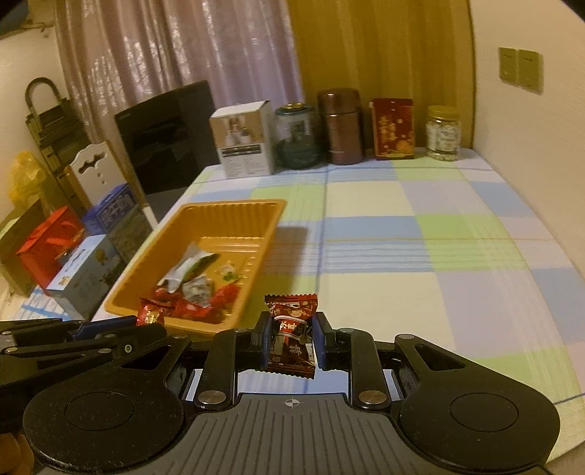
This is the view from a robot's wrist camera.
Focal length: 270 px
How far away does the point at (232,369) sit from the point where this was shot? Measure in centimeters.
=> 7.0 centimeters
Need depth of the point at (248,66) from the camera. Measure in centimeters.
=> 132.2 centimeters
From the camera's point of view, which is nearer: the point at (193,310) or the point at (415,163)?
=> the point at (193,310)
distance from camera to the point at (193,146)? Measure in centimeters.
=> 87.8 centimeters
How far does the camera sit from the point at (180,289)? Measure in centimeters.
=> 40.3 centimeters
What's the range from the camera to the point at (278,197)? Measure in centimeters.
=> 61.1 centimeters
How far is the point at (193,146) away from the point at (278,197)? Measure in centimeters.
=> 48.2 centimeters
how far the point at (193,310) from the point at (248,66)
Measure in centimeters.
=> 154.2 centimeters
